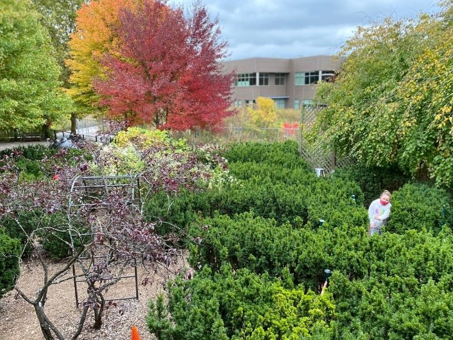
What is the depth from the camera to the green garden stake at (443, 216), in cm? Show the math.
Edges: (444, 204), (442, 225)
Real size across the line of sight ~ 39.3 cm
Size in pixels = sqrt((444 - 442)**2 + (225 - 204)**2) = 21 px
Focal length ~ 340 px
Depth = focal length * real size / size in pixels = 340 * 39.3 / 21 = 636.3 cm
